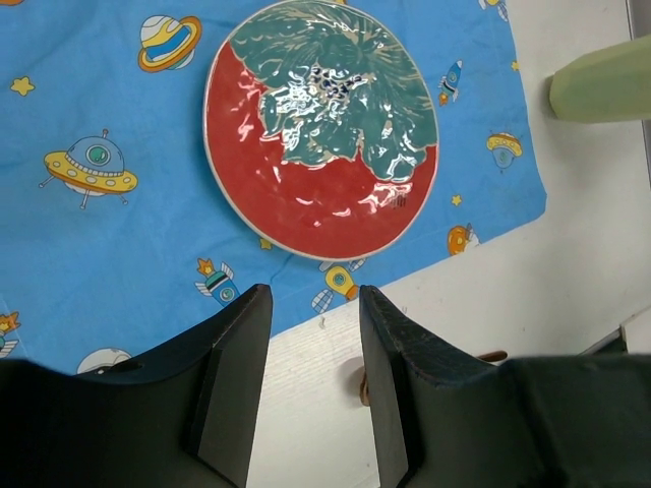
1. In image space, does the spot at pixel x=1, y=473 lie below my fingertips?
Yes.
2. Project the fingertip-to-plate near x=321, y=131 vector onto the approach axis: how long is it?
Approximately 21.1 cm.
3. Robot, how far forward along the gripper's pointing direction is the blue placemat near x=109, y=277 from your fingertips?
Still 8.0 cm.
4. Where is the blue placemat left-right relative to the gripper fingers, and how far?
That's 14.9 cm to the left.
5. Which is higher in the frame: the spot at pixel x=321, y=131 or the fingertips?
The spot at pixel x=321, y=131 is higher in the frame.
